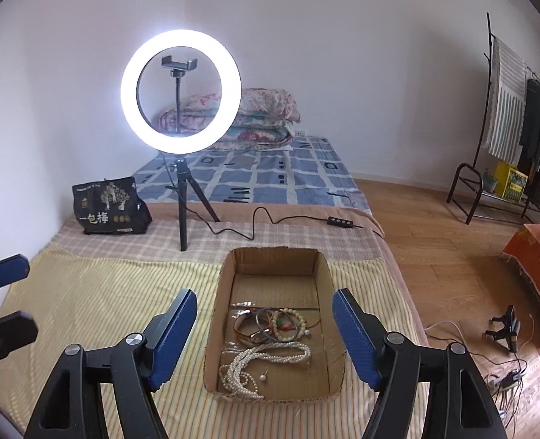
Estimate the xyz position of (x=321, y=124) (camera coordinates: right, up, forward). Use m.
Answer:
(0.367, 0.686, 1.549)

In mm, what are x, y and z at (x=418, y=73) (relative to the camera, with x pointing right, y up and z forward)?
(1097, 1091, 1210)

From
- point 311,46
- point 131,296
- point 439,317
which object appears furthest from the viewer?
point 311,46

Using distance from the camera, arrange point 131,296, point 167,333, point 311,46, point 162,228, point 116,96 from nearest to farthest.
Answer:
point 167,333, point 131,296, point 162,228, point 116,96, point 311,46

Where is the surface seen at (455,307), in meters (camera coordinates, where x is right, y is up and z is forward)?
(0.789, -0.358, 0.697)

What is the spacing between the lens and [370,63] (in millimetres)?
1251

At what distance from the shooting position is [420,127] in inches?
56.76

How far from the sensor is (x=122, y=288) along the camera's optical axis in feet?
1.264

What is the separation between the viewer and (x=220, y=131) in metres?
0.413

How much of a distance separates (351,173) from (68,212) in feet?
5.857

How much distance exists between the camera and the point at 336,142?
5.295 ft

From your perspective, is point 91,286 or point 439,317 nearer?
point 91,286

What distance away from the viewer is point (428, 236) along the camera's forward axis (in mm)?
1122

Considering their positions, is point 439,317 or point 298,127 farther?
point 298,127

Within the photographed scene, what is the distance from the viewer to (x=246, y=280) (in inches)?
16.60

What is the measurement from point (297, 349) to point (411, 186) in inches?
74.35

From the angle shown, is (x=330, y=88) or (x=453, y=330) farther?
(x=330, y=88)

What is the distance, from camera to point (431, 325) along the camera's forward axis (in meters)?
0.647

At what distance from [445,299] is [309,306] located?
799 millimetres

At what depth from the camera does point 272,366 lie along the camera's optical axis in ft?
0.920

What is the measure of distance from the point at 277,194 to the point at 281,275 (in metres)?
0.383

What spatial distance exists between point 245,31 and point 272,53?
10.05 inches

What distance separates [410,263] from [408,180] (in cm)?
105.0
